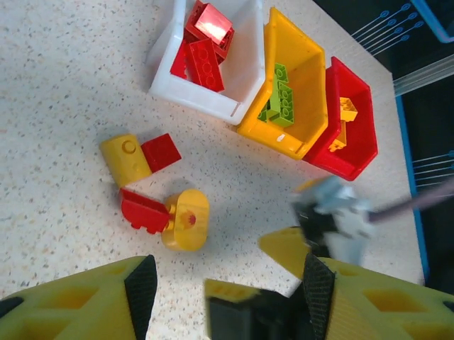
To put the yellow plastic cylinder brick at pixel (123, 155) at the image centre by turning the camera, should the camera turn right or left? Left
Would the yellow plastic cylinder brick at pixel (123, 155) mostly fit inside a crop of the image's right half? No
